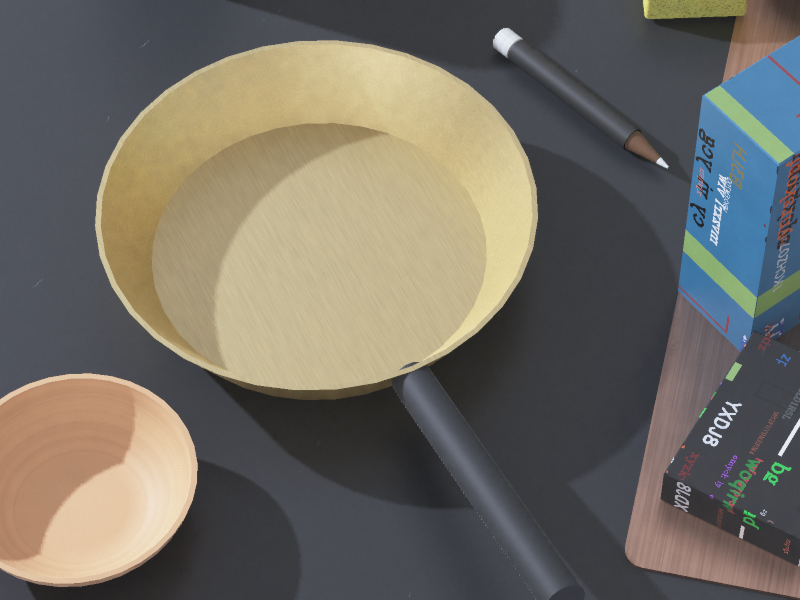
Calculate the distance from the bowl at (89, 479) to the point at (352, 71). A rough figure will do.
Between the bowl at (89, 479) and the point at (352, 71), the distance is 0.3 m.
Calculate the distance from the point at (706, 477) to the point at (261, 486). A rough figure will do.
Between the point at (706, 477) and the point at (261, 486), the distance is 0.2 m.
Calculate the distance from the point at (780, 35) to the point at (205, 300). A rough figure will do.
Between the point at (780, 35) and the point at (205, 300), the distance is 0.4 m.
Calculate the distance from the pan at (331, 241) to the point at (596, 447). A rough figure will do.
Between the pan at (331, 241) and the point at (596, 447), the distance is 0.2 m.
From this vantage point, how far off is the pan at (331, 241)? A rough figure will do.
Along the camera's viewing axis, the pan at (331, 241) is 1.5 m out.
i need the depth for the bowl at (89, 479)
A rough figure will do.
The bowl at (89, 479) is at a depth of 1.4 m.
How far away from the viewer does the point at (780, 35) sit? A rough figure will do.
The point at (780, 35) lies at roughly 1.6 m from the camera.
